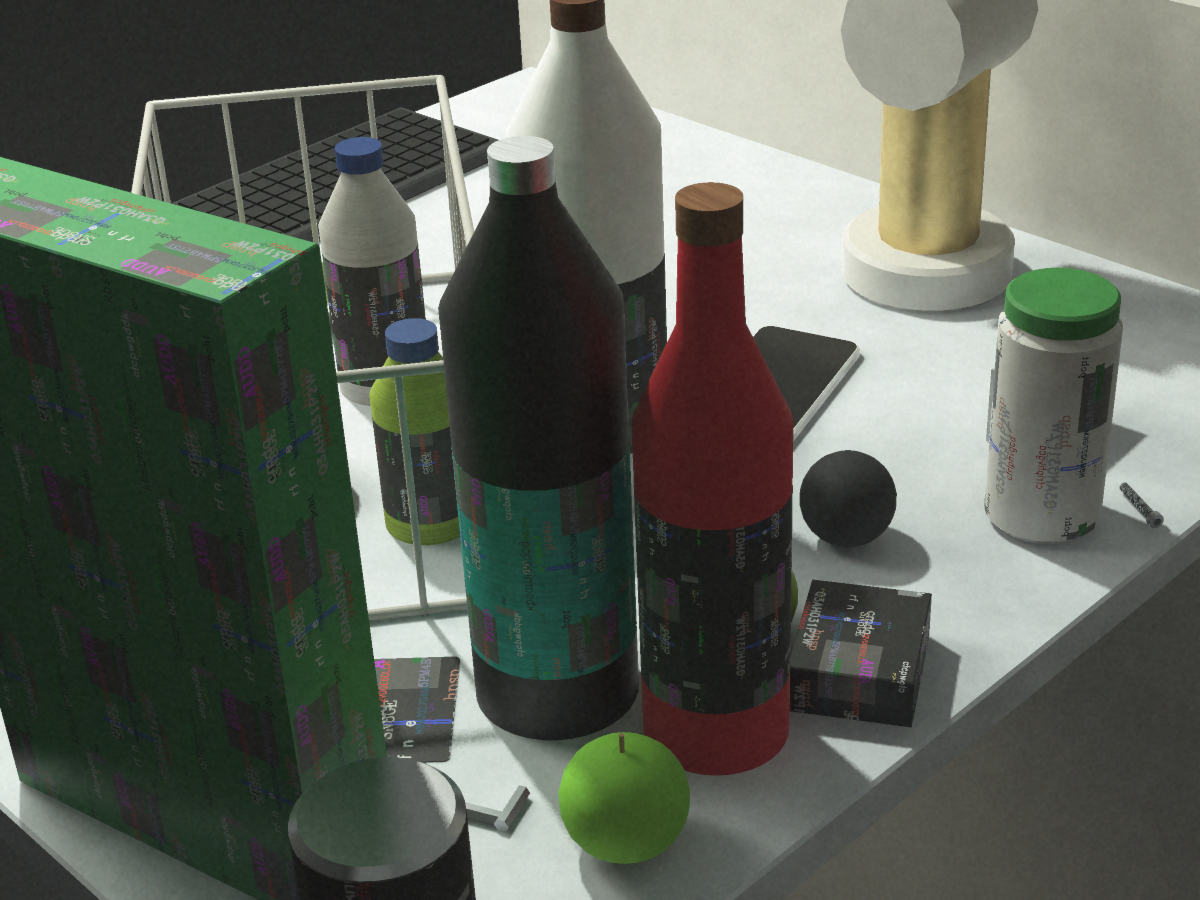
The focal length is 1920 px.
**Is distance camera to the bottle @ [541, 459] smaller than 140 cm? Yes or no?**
yes

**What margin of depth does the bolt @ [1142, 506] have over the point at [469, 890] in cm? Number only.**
33.3

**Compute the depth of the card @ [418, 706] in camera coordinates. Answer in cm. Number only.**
102.2

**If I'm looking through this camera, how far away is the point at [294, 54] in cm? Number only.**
457.4

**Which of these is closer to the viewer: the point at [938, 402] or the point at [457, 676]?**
point at [457, 676]

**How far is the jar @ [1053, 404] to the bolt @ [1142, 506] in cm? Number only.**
11.8

